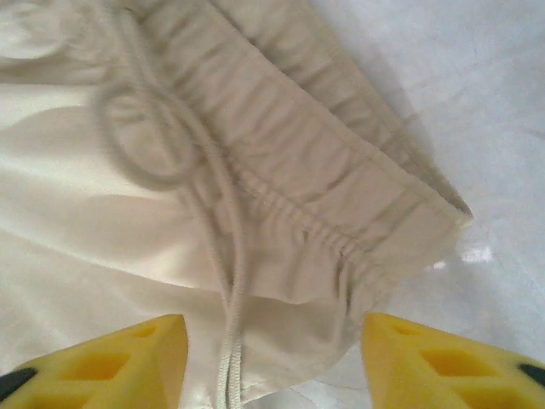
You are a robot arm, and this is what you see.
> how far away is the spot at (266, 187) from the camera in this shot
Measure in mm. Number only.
146
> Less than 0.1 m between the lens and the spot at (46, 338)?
no
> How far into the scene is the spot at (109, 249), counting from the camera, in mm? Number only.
158
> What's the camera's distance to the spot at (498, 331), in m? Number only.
0.151
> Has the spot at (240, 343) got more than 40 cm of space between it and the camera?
no
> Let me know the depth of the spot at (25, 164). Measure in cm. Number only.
15.5
